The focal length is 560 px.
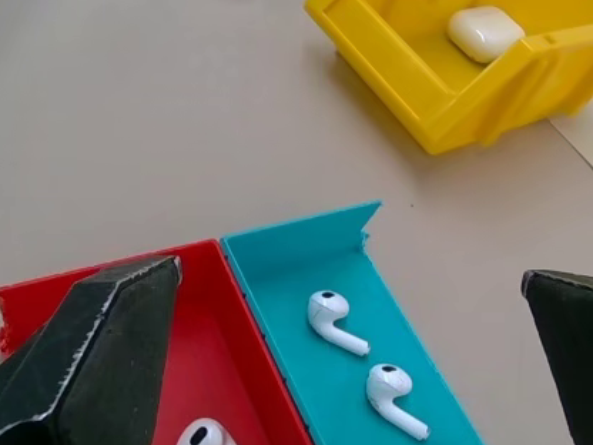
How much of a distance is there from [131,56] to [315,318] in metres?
0.170

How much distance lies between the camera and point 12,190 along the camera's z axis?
0.735 ft

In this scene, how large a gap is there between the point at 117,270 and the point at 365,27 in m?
0.240

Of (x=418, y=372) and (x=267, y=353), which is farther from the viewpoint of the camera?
(x=418, y=372)

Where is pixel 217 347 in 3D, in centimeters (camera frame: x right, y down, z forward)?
(-2.8, 4.5, 20.1)

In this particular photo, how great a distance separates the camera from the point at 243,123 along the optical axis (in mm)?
282

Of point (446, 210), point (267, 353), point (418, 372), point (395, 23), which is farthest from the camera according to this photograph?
point (395, 23)

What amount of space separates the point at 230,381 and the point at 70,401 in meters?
0.140

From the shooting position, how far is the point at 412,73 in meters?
0.276

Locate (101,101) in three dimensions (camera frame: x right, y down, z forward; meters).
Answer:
(-0.090, -0.055, 0.266)

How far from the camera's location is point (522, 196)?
0.303 m

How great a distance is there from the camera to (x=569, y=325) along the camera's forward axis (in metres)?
0.084

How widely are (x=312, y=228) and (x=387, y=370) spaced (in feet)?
0.197

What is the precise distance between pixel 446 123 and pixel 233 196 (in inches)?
4.18

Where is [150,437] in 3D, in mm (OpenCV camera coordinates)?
(-22, 32, 83)

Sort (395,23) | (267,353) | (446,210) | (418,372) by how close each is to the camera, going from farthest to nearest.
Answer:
(395,23)
(446,210)
(418,372)
(267,353)

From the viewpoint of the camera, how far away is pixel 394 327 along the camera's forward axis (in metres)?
0.224

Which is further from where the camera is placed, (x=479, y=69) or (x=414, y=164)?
(x=479, y=69)

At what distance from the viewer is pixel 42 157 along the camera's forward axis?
0.237 meters

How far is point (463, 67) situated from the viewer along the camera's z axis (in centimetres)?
36.4

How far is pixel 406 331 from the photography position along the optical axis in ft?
0.735

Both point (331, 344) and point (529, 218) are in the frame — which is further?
point (529, 218)

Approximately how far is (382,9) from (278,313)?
209 mm
